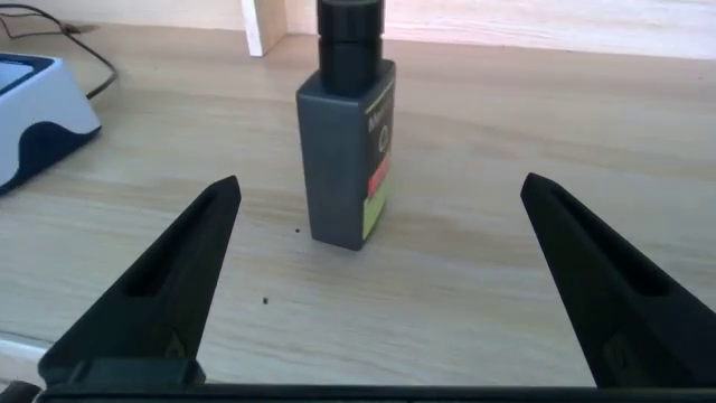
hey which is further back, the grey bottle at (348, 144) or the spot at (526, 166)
the spot at (526, 166)
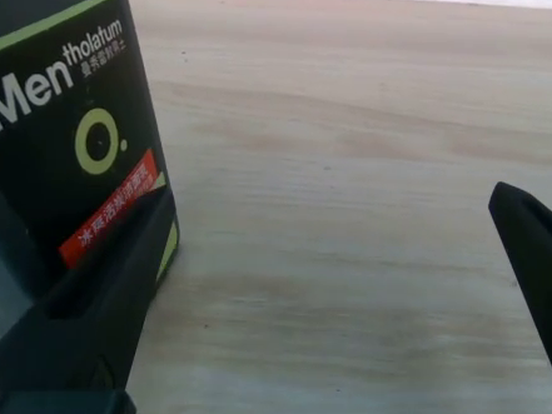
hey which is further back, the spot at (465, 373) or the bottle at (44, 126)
the spot at (465, 373)
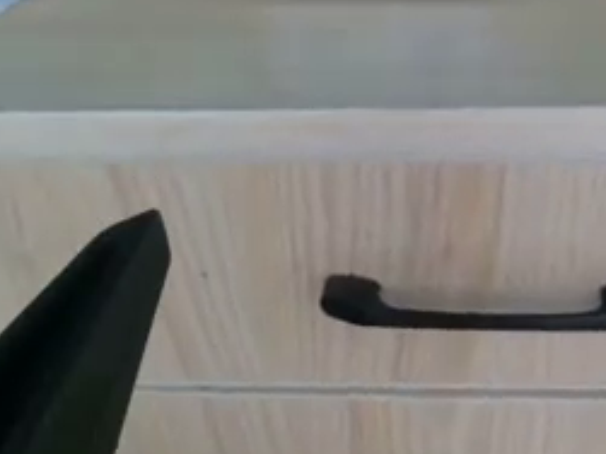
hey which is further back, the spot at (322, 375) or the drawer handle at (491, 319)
the spot at (322, 375)
